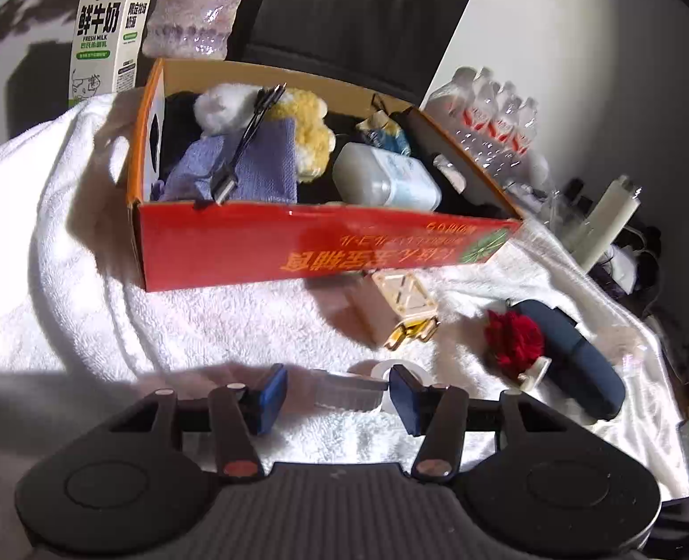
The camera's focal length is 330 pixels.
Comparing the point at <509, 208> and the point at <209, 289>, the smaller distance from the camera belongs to the point at <209, 289>.
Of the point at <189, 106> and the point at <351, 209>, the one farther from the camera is the point at <189, 106>.
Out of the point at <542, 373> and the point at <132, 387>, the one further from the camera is the point at <542, 373>.
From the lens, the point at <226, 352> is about 0.17 m away.
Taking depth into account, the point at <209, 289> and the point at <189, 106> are 0.19 m apart.
